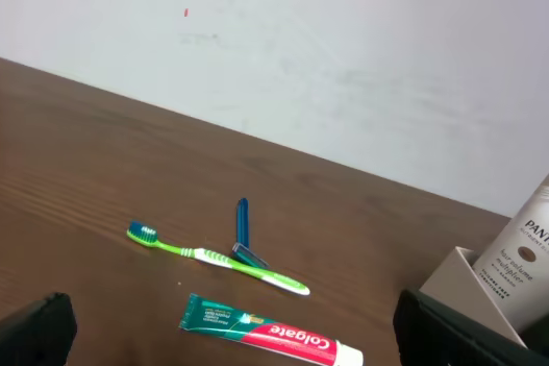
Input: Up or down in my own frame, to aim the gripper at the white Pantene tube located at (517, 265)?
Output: down
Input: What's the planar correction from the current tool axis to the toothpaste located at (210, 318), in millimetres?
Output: 12 millimetres to the left, 138 millimetres down
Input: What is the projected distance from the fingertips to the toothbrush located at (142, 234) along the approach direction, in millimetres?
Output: 205 millimetres
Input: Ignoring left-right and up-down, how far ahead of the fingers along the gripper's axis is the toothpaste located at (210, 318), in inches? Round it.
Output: 5 inches
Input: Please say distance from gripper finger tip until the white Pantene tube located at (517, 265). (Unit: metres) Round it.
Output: 0.26 metres
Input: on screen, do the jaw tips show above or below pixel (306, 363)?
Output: above
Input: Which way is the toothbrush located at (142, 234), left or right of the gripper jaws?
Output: left
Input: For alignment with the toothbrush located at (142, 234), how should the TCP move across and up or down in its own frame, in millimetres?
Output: 81 millimetres to the left, 112 millimetres down
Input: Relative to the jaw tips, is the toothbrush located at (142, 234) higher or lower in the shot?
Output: higher
